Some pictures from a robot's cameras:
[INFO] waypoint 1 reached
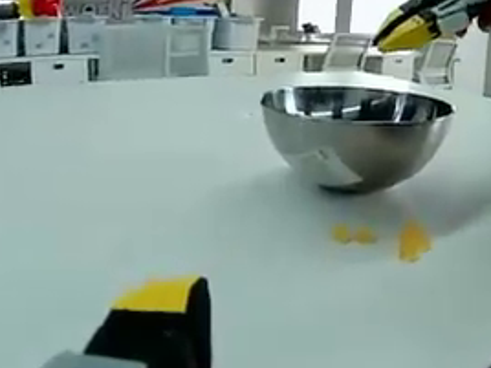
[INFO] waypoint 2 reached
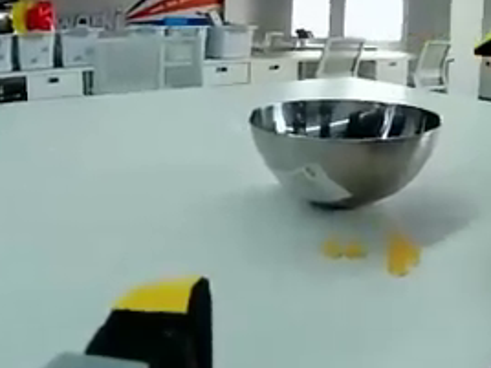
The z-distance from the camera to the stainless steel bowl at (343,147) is 11.9 in.
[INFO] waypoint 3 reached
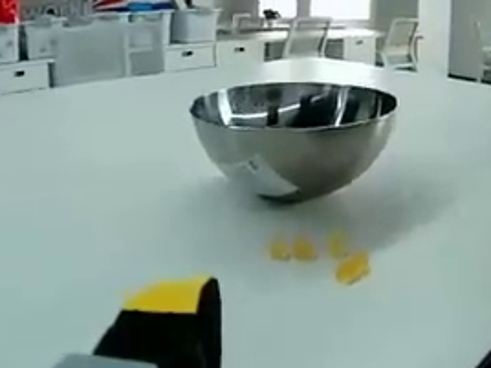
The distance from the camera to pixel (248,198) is 15.1 in.
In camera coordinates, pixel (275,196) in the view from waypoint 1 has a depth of 15.1 in.
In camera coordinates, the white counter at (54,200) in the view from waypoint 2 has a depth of 16.6 in.
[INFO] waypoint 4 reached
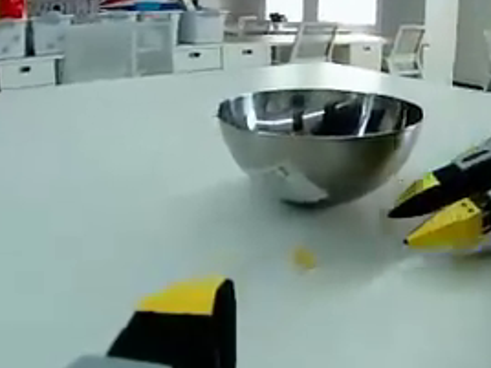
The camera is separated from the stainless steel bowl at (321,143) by 11.0 in.
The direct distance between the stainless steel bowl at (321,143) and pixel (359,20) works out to 216.4 in.
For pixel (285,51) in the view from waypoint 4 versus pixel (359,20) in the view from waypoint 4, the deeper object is pixel (359,20) in the view from waypoint 4.
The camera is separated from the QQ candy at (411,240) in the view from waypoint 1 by 11.4 in.
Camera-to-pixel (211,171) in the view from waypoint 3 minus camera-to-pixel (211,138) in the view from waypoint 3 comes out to 5.4 in.
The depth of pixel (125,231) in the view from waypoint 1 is 12.6 in.
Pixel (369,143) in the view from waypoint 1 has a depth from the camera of 11.8 in.
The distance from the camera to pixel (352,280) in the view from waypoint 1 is 9.9 in.
